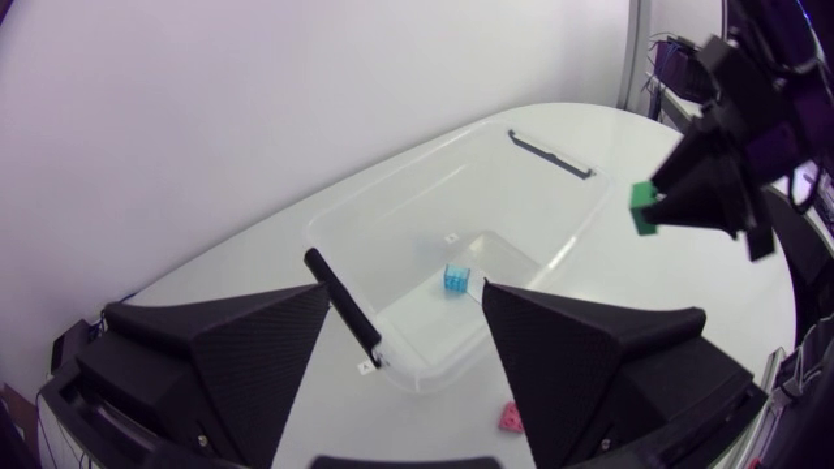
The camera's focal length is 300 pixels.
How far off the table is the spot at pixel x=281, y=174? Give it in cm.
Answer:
7.1cm.
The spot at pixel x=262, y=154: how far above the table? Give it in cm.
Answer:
12.9cm.
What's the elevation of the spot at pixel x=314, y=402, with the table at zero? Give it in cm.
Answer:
0.0cm.
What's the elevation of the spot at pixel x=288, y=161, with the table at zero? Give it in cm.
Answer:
9.1cm.
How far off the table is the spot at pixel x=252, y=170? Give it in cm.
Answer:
10.8cm.
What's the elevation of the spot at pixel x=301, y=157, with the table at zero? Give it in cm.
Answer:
8.4cm.
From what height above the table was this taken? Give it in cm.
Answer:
35.9cm.
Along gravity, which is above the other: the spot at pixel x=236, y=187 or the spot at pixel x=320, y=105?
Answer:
The spot at pixel x=320, y=105.
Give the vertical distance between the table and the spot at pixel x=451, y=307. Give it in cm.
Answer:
0.0cm.
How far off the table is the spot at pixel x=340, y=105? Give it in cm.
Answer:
15.4cm.
